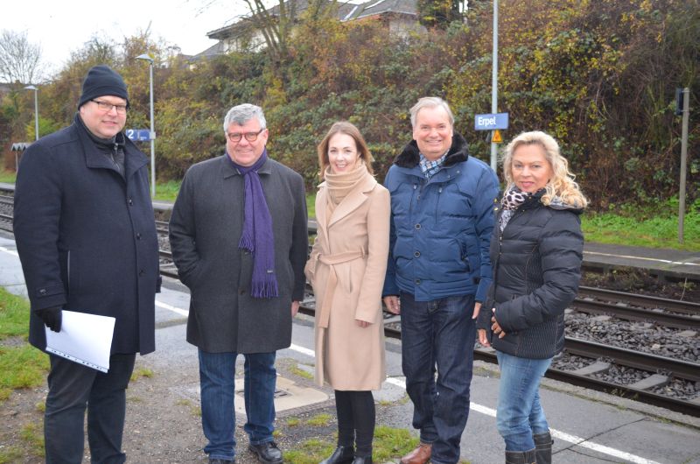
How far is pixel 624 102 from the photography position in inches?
696

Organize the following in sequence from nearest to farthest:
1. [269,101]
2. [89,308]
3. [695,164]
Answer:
[89,308], [695,164], [269,101]

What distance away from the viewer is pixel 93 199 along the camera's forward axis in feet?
11.2

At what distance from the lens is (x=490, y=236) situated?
3854mm

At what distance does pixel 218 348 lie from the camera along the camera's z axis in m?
3.88

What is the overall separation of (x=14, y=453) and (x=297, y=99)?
25.8 meters

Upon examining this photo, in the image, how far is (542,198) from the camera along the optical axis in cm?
334

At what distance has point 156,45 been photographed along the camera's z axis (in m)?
41.7

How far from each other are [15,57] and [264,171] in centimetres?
5777

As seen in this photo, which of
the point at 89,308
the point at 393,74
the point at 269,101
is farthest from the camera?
the point at 269,101

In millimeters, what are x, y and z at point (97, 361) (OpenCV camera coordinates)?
(-1212, 619, 3334)

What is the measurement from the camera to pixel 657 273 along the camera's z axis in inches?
437

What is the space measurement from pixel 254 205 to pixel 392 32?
2389cm

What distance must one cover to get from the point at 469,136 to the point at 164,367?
1589 cm

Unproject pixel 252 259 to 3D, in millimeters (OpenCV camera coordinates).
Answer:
(-545, 154, 3877)

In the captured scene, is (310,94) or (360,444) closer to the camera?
(360,444)

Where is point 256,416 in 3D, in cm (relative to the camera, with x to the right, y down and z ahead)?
(-54, 108, 406)

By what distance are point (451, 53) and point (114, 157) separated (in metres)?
20.1

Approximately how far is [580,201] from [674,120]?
15.1 meters

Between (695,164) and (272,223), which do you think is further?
(695,164)

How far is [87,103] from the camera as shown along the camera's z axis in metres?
3.45

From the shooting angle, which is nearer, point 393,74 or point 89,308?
point 89,308

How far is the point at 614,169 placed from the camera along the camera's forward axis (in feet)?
57.4
